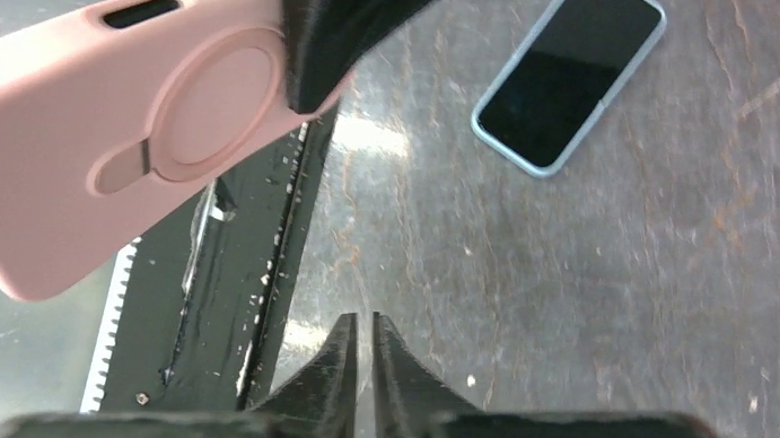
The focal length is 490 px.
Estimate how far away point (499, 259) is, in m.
0.370
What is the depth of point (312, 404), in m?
0.082
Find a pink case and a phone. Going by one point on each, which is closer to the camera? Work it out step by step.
Pink case: at (69, 126), depth ≈ 10.2 cm
Phone: at (594, 35), depth ≈ 35.7 cm
Depths: 10.2 < 35.7
Closer to the camera: pink case
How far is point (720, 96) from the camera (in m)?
0.357
